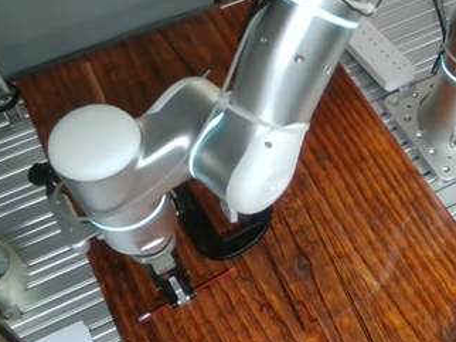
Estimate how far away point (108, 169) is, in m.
0.666
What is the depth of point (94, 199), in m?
0.705
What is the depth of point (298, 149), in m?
0.723
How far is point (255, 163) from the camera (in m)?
0.688
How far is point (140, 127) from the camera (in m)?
0.687
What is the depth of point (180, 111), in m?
0.713
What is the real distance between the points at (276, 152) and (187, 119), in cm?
10.6
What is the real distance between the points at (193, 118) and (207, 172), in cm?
6.0
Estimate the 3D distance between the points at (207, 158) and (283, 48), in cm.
14.9
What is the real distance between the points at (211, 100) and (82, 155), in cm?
16.0
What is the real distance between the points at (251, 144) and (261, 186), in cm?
4.8
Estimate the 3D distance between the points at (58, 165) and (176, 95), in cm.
15.0
